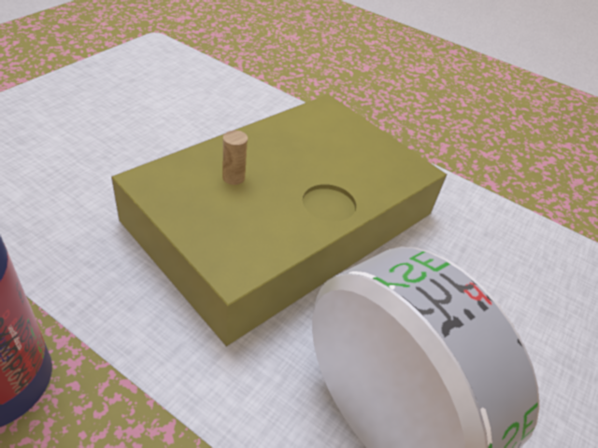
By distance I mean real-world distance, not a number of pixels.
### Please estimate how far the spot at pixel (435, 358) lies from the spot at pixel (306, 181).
5.7 inches

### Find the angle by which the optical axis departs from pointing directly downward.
46 degrees

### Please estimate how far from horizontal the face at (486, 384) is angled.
38 degrees

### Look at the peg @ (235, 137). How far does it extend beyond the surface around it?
1.0 inches

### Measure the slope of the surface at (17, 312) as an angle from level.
90 degrees

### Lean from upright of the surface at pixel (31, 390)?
0 degrees

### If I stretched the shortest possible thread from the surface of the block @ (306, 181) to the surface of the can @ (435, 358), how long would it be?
1.0 inches

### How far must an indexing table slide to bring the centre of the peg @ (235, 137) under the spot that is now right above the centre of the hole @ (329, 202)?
2.0 inches

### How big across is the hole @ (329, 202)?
1.1 inches

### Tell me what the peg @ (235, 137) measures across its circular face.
0.5 inches

